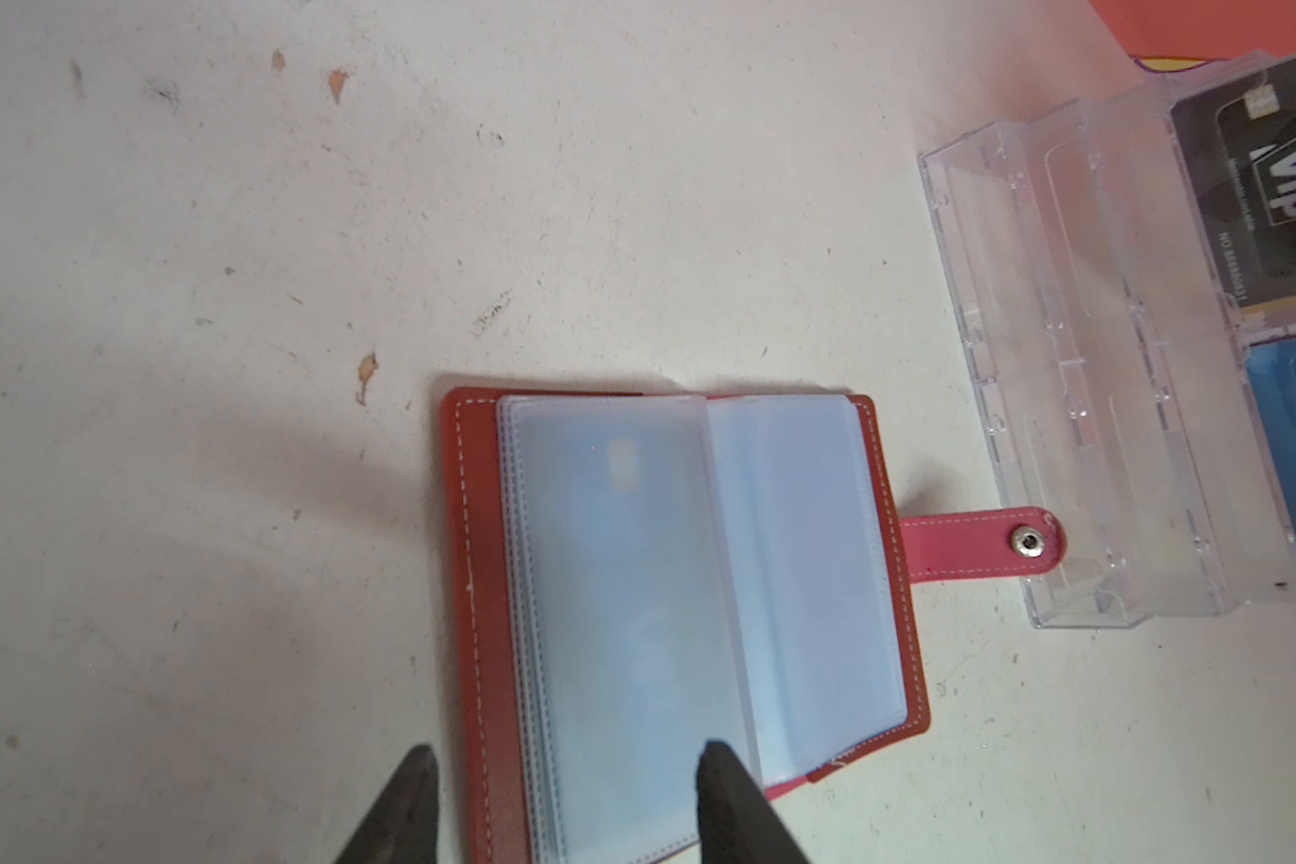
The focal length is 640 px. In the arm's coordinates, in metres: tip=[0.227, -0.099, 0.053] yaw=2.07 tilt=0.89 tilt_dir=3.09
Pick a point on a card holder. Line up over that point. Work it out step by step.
Card holder: at (638, 600)
Going straight down, the gripper lands at: (460, 746)
Offset right in the image ≈ 0.042 m
Offset up in the image ≈ 0.026 m
Image right, in the arm's axes = (cos(yaw), sin(yaw)) = (cos(2.07), sin(2.07)) = (-0.479, 0.878)
Image up, in the arm's axes = (-sin(yaw), cos(yaw)) = (-0.878, -0.479)
Move = offset right * image right + offset up * image up = 0.042 * (-0.479, 0.878) + 0.026 * (-0.878, -0.479) = (-0.043, 0.024) m
Goal = tip + move = (0.227, -0.099) + (-0.043, 0.024) = (0.184, -0.075) m
Length of the move = sqrt((-0.043)^2 + 0.024^2) = 0.049 m
Lined up before the move (within 0.02 m)? 0.049 >= 0.02, so no
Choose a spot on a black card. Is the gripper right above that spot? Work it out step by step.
Black card: at (1276, 180)
Going straight down, the gripper lands at: (460, 746)
Offset right in the image ≈ 0.286 m
Offset up in the image ≈ 0.169 m
Image right, in the arm's axes = (cos(yaw), sin(yaw)) = (cos(2.07), sin(2.07)) = (-0.479, 0.878)
Image up, in the arm's axes = (-sin(yaw), cos(yaw)) = (-0.878, -0.479)
Move = offset right * image right + offset up * image up = 0.286 * (-0.479, 0.878) + 0.169 * (-0.878, -0.479) = (-0.285, 0.170) m
Goal = tip + move = (0.227, -0.099) + (-0.285, 0.170) = (-0.058, 0.071) m
Length of the move = sqrt((-0.285)^2 + 0.170^2) = 0.332 m
Lined up (within 0.02 m)? 0.332 >= 0.02, so no
